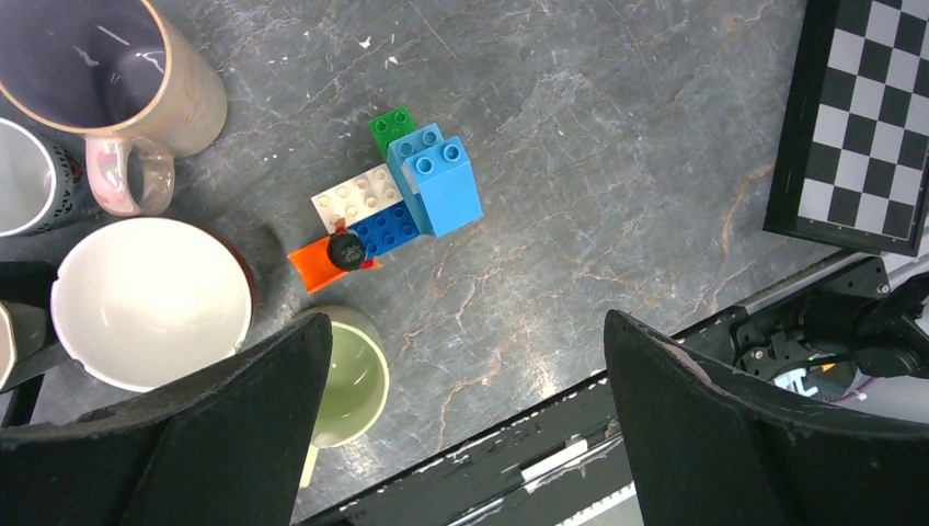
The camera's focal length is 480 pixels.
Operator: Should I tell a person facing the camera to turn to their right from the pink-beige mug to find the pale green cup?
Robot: no
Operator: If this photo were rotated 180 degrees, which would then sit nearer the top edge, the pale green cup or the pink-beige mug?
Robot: the pale green cup
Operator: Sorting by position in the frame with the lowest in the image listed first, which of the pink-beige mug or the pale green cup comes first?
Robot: the pale green cup
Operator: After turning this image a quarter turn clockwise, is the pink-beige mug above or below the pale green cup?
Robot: above
